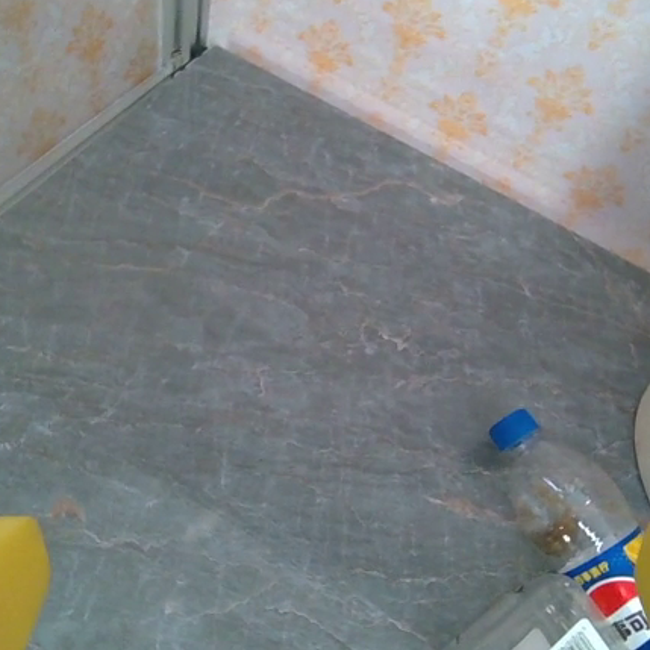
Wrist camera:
Query: To remove the blue-labelled bottle near 575,514 from the shot by discarding one half, right or left, which half goes?
Result: Right
Query: Which image half, left or right, should the arm drop a lid in so it shares a side with the blue-labelled bottle near 575,514?
Result: Right
